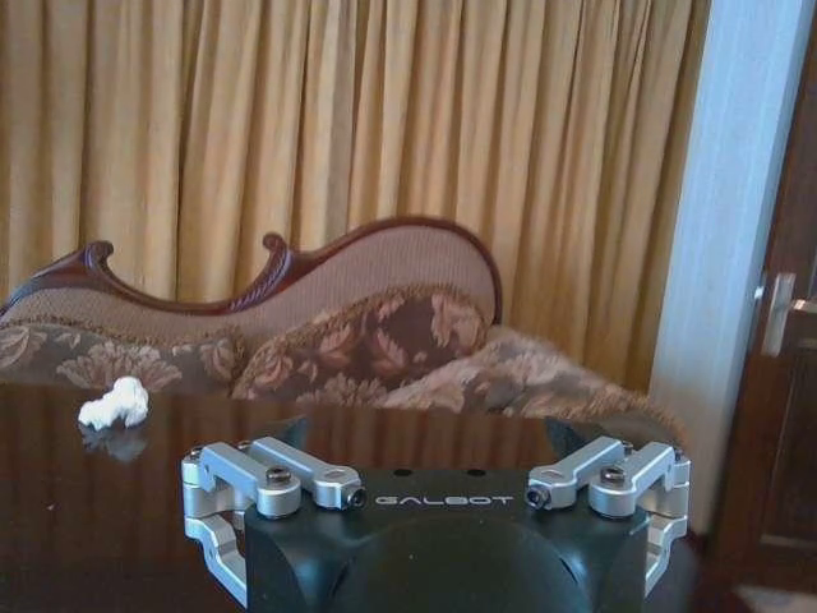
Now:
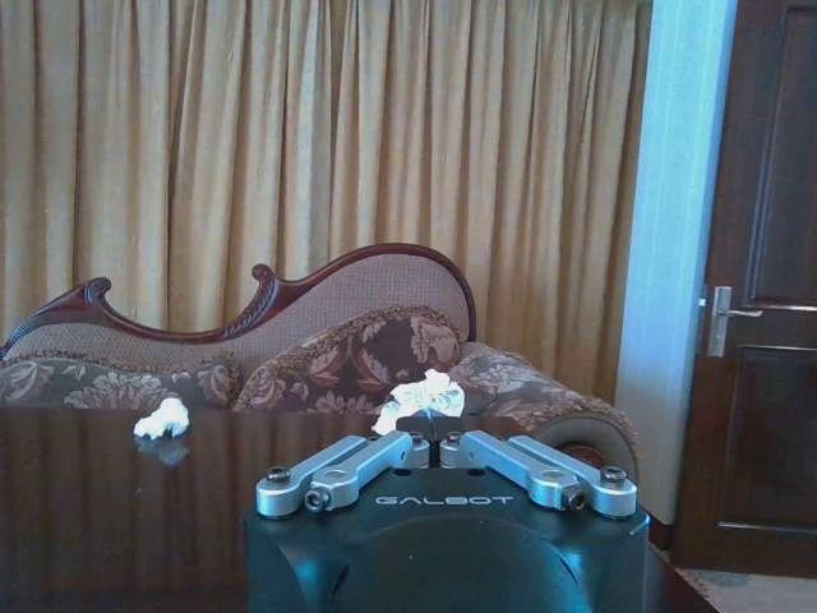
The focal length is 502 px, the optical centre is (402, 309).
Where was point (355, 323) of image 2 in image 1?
[371, 300]
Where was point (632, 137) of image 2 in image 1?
[681, 111]
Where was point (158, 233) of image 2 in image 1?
[168, 197]
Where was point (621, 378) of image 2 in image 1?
[656, 372]
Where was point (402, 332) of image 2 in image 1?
[422, 312]
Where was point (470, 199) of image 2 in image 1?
[500, 173]
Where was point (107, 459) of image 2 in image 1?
[29, 455]
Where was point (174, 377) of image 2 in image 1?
[174, 350]
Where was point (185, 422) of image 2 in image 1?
[143, 408]
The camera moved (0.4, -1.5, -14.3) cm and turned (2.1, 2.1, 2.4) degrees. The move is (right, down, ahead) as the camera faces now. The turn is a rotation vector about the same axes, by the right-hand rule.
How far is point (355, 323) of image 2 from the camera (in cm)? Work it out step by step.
Match in image 1: (371, 300)
Lens distortion: small
Without the rotation = (371, 300) rotated by (-2.1, -2.1, -2.4) degrees = (353, 320)
Disparity in y = 320 - 323 = -3 px, too small to triangulate
Depth by eye ≈ 164.9 cm
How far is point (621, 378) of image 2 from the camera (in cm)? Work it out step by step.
Match in image 1: (656, 372)
Lens distortion: small
Without the rotation = (656, 372) rotated by (-2.1, -2.1, -2.4) degrees = (637, 379)
Disparity in x = 637 - 621 = 16 px
Pixels from centre = 637 - 402 = 235 px
Depth = (focal length · move right - pixels from centre · move ahead) / disparity = (502 · 0.4 - 235 · (-14.3)) / 16 = (200.8 - (-3360.5)) / 16 = 3561.3 / 16 = 222.6 cm
